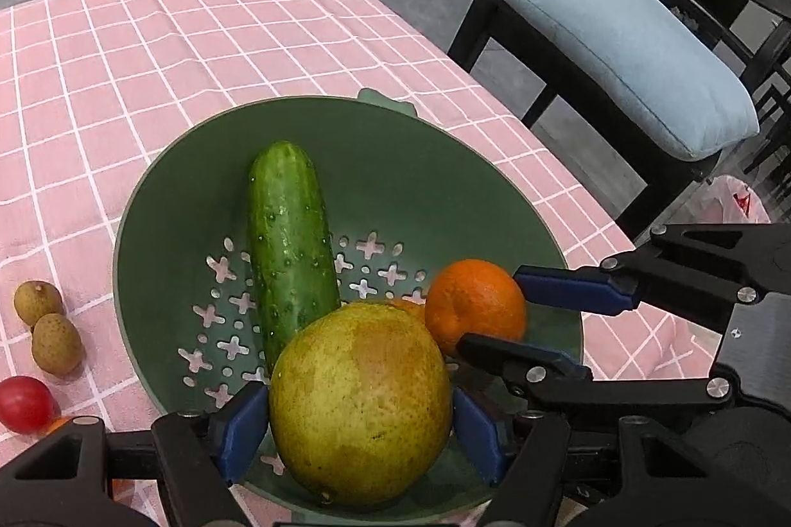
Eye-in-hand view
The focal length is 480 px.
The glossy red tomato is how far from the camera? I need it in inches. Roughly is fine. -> 6
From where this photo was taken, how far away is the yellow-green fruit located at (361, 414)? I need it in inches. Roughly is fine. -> 5
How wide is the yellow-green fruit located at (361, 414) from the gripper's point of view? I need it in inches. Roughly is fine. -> 2
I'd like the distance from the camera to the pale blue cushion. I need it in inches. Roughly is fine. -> 17
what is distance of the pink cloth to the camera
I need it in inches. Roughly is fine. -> 10
